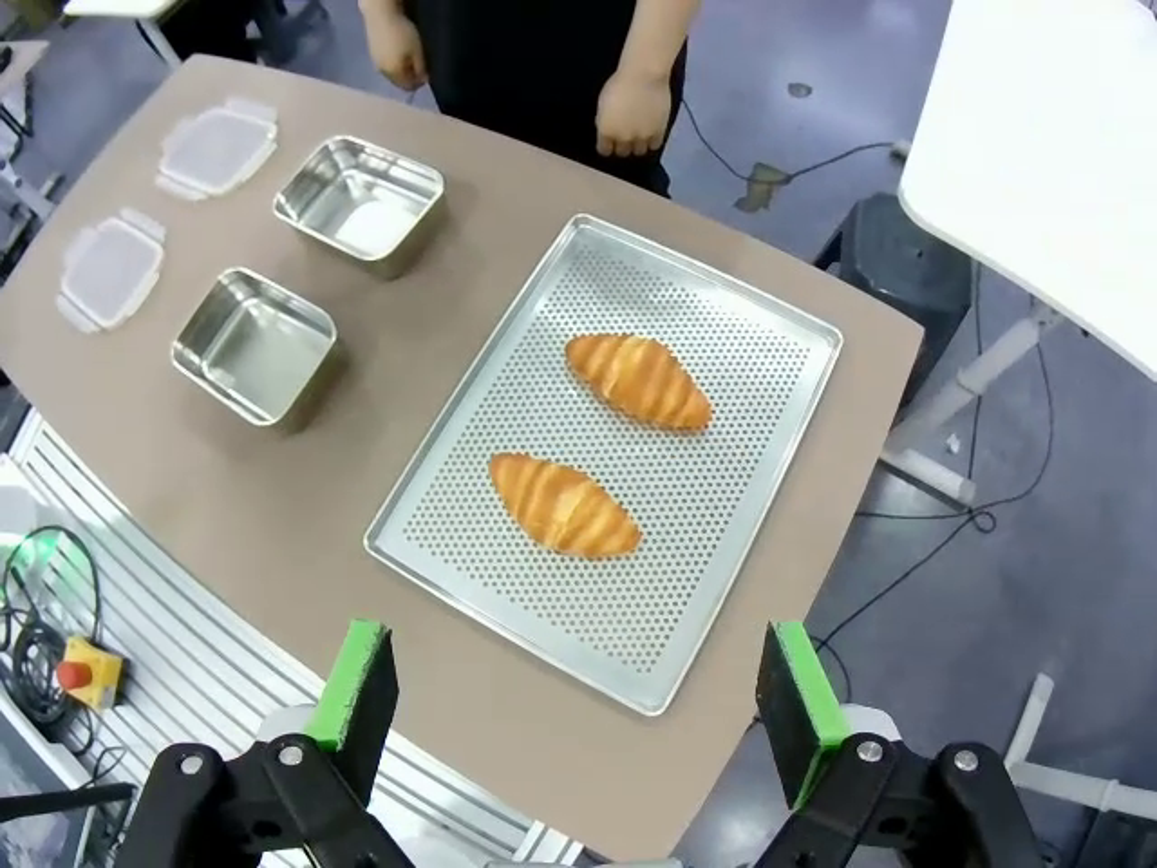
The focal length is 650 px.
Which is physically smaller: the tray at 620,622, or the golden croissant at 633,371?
golden croissant
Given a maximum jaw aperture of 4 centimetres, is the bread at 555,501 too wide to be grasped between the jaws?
Yes.
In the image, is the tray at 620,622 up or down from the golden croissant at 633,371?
down
